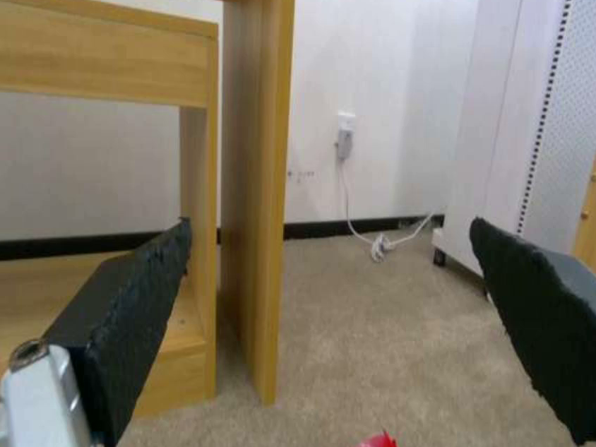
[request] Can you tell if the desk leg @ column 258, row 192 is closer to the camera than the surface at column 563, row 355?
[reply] nope
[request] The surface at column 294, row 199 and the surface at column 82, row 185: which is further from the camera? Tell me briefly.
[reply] Probably the surface at column 294, row 199.
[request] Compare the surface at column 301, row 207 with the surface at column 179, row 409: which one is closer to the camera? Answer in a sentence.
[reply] The surface at column 179, row 409 is nearer.
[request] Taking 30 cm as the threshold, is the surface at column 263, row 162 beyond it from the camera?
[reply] yep
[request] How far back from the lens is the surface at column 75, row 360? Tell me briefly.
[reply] 7.2 cm, roughly.
